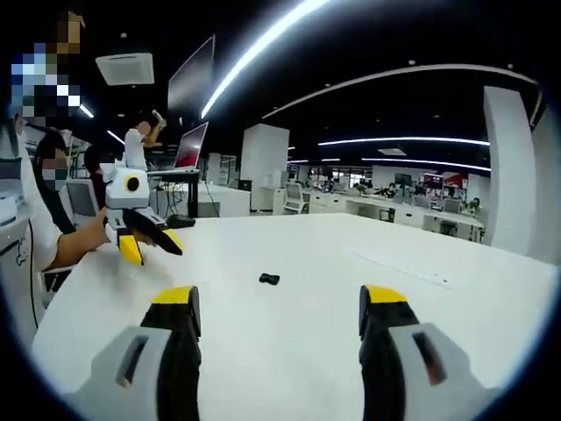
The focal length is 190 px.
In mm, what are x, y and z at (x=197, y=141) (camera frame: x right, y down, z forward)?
(-418, -347, 831)

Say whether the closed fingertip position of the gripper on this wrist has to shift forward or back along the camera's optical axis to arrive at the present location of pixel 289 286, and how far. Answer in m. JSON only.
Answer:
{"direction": "forward", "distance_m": 0.131}

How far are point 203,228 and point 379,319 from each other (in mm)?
535

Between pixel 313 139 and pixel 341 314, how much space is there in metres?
5.56

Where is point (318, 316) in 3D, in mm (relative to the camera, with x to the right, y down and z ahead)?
(46, 127, 191)

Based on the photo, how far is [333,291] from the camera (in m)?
0.24

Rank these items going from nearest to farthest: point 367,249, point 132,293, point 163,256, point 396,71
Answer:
point 132,293
point 163,256
point 367,249
point 396,71

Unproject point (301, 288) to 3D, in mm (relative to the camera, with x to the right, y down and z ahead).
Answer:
(33, 116, 254)

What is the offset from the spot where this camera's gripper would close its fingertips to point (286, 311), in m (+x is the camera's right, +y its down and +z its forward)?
(-0.004, 0.067, 0.070)

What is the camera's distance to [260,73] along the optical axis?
2.59m

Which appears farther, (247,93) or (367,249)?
(247,93)

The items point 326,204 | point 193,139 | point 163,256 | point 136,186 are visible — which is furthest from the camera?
point 326,204

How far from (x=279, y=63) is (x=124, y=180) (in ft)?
10.14

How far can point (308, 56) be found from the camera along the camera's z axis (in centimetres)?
200.6

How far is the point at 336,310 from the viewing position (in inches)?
7.85

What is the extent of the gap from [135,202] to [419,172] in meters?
5.60

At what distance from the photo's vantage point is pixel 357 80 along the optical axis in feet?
7.41

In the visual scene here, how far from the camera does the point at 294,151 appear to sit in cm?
547.6

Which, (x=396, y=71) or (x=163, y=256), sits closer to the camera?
(x=163, y=256)

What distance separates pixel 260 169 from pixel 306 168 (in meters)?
1.39

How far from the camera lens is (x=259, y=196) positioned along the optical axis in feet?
16.19

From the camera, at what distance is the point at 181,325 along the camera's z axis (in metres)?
0.07

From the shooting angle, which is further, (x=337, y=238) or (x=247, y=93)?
(x=247, y=93)

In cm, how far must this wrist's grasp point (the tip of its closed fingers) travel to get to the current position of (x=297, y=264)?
21.8

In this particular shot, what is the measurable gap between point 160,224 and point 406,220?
8.118 ft

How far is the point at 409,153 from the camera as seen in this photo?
4.01 metres

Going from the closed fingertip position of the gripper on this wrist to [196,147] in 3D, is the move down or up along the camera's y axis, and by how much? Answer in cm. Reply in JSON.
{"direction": "up", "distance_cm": 36.4}
